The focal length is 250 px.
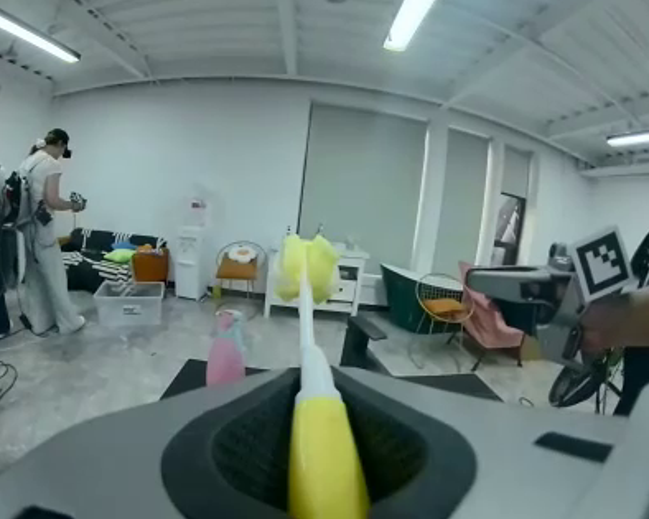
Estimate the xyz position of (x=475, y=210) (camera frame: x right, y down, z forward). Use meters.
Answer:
(2.127, -0.679, 3.181)

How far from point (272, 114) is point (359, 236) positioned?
1.845 m

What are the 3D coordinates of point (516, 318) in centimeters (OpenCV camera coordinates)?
(23.5, 7.4, 26.1)

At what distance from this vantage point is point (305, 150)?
2.837m

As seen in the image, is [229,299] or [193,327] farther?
[229,299]

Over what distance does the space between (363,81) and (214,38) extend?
1679mm

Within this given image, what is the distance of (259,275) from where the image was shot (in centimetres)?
293.2

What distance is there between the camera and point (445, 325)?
8.275ft

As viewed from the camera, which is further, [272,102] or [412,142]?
[412,142]

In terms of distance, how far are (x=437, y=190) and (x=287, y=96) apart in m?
2.205

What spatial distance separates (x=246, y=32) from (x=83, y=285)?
10.643 feet

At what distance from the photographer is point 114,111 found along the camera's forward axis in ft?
7.743

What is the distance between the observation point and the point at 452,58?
6.365 feet

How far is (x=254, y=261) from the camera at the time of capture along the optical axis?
101.40 inches

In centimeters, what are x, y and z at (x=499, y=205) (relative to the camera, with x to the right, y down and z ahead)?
(271.1, -81.2, 335.8)

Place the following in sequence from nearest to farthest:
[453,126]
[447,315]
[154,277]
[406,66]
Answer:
[447,315], [406,66], [154,277], [453,126]

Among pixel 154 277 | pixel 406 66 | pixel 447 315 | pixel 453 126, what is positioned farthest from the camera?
pixel 453 126

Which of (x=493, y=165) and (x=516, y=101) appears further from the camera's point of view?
(x=493, y=165)

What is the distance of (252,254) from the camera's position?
8.423ft

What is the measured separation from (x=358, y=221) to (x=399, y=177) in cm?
79.0

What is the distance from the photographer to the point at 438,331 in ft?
8.391

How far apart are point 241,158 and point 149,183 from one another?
1.256 meters

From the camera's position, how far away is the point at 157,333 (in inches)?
72.82
